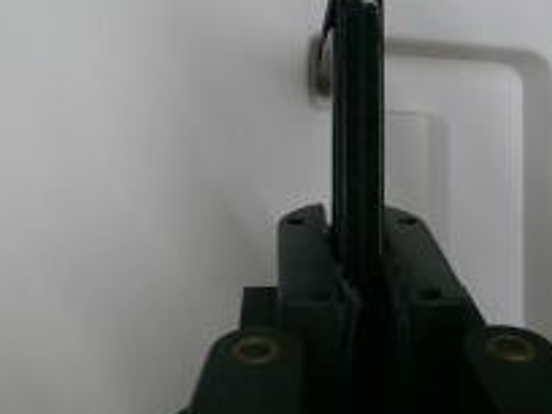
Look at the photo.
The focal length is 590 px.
Question: In terms of distance to the camera, which is greater: the spot at (409,326) or the spot at (77,209)?
A. the spot at (77,209)
B. the spot at (409,326)
Answer: A.

Question: Compute the depth of the lid at pixel (104,158) in camera coordinates.
A. 15.3 in
B. 9.3 in
C. 3.5 in
D. 5.7 in
Answer: D.

Question: If I'm looking through this camera, how far away is the spot at (63,190)?
A. 2.8 in
B. 5.6 in
Answer: B.

